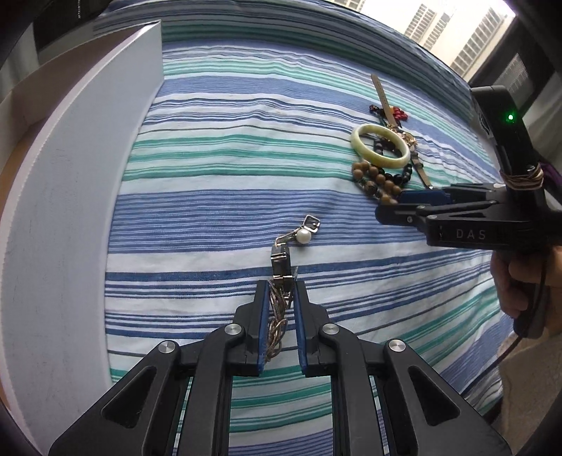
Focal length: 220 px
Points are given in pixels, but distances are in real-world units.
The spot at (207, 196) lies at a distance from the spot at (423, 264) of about 21.4 centimeters.
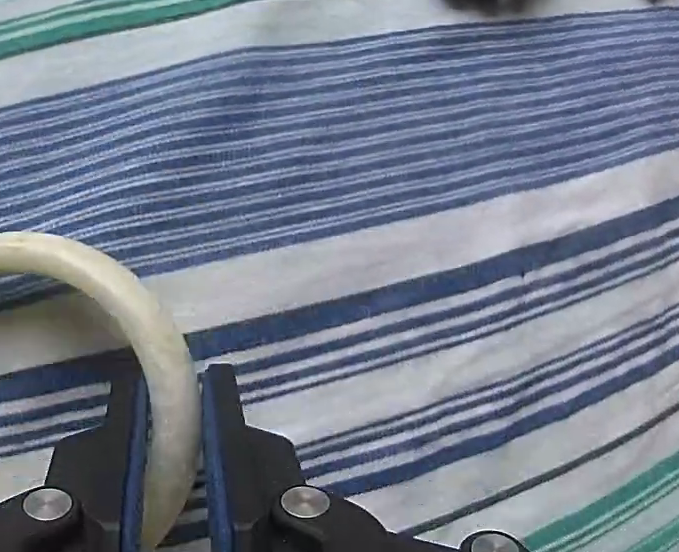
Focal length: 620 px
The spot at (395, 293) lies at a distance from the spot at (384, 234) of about 1.4 centimeters.
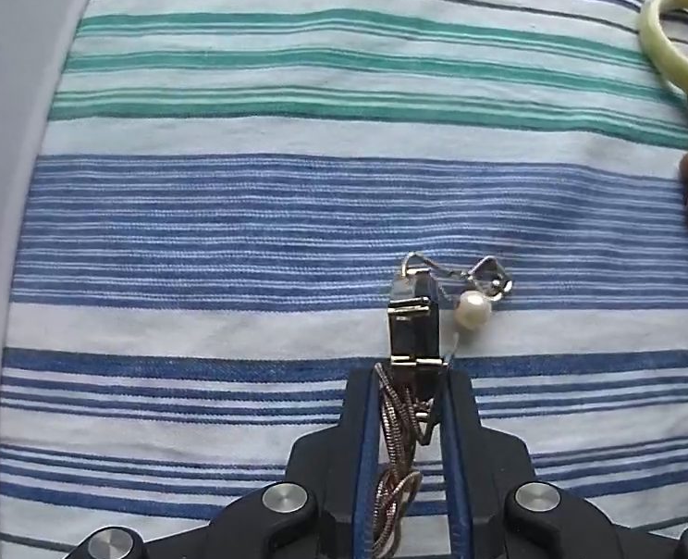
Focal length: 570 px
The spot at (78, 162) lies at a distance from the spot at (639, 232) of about 19.5 centimeters.
